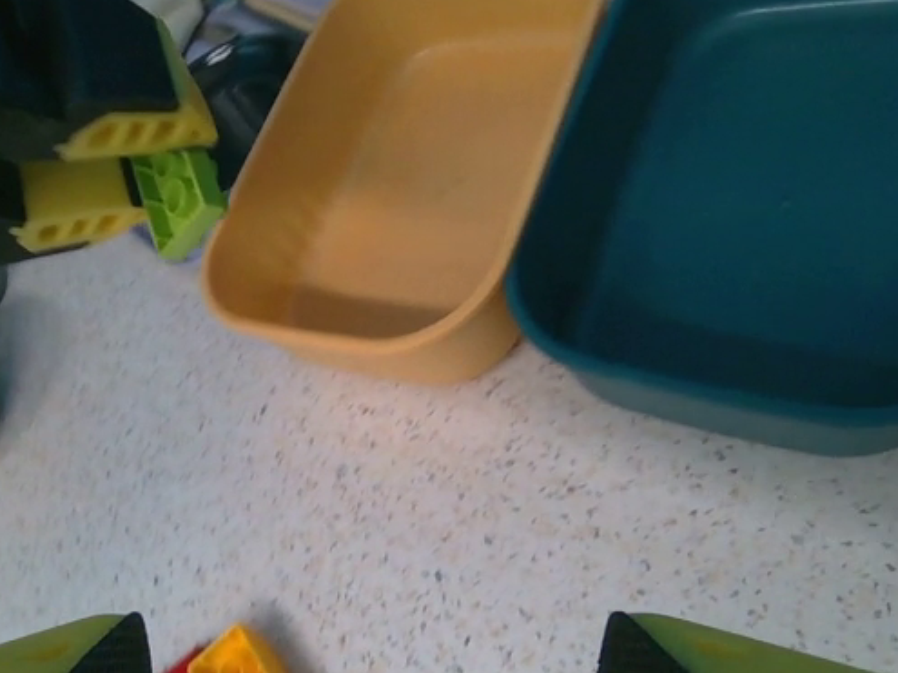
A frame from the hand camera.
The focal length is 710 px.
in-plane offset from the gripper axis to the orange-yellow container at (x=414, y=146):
3 centimetres to the right / 2 centimetres up
